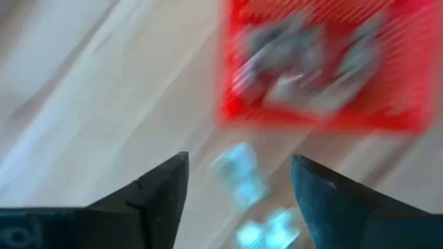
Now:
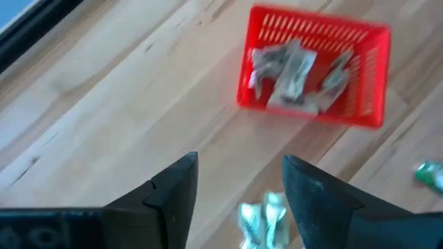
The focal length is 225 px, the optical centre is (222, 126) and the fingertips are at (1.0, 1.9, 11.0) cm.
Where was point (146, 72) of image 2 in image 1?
[104, 79]
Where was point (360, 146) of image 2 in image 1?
[386, 151]
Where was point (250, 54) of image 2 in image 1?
[232, 43]
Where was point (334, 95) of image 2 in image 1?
[357, 84]
